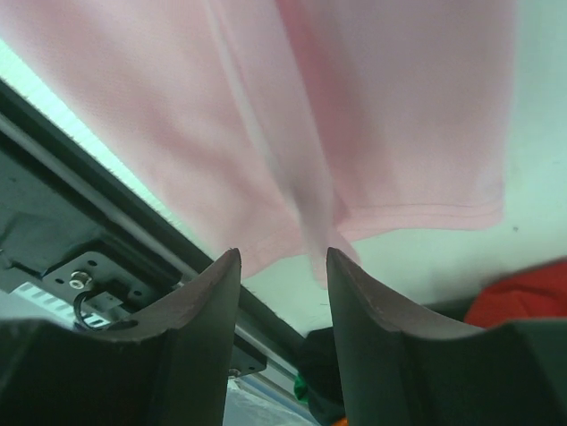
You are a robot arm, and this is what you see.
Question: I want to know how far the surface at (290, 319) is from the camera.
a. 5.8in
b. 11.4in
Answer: b

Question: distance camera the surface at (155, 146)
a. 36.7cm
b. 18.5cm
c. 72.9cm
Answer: b

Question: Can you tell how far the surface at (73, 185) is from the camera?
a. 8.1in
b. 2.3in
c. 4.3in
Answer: a

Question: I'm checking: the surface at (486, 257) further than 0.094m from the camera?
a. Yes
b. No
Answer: a

